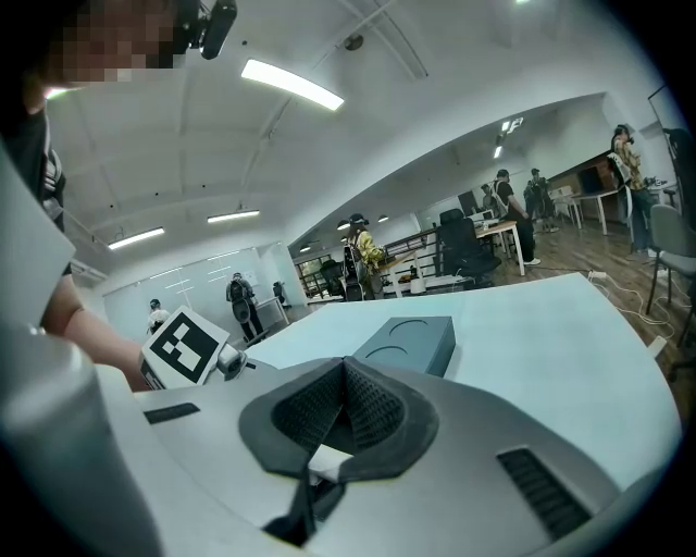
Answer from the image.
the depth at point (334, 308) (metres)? 0.961
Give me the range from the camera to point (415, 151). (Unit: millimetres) 2150
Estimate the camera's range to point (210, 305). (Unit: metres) 3.554
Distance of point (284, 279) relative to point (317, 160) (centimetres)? 388.4
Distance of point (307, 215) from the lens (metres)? 4.436
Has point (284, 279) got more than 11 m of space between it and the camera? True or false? false
